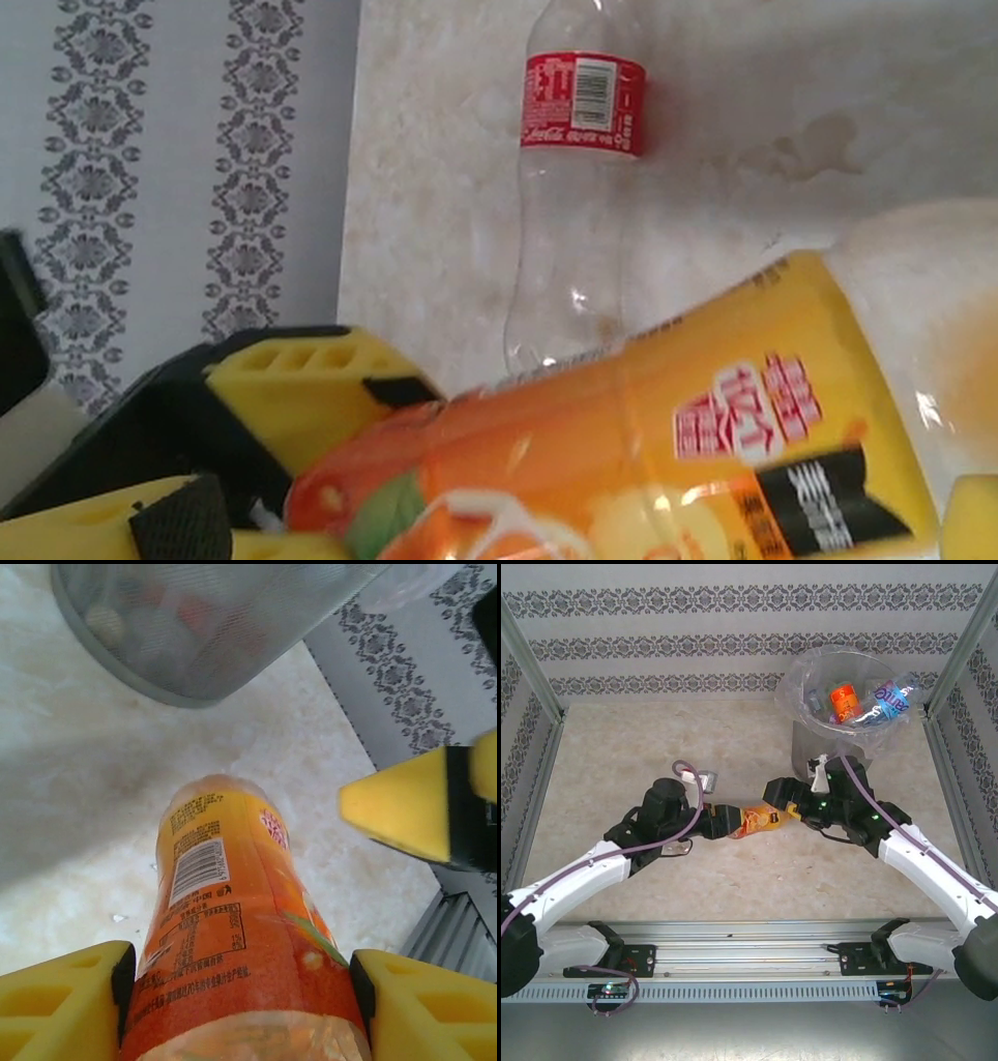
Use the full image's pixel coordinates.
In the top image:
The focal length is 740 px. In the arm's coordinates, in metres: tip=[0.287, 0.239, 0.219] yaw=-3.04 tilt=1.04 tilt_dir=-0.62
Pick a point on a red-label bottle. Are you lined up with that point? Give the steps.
Red-label bottle: pixel (581, 134)
Going straight down, the gripper lands at: (810, 472)
Offset right in the image ≈ -0.187 m
Offset up in the image ≈ 0.121 m
Image right, in the arm's axes = (cos(yaw), sin(yaw)) = (cos(-3.04), sin(-3.04)) = (-0.995, -0.101)
Image up, in the arm's axes = (-sin(yaw), cos(yaw)) = (0.101, -0.995)
Move = offset right × image right + offset up × image up = -0.187 × (-0.995, -0.101) + 0.121 × (0.101, -0.995) = (0.198, -0.102) m
Target = tip + move = (0.287, 0.239) + (0.198, -0.102) = (0.485, 0.137) m
Length of the move = √(0.198² + (-0.102)²) = 0.223 m
Lined up (within 0.02 m)? 0.223 ≥ 0.02, so no
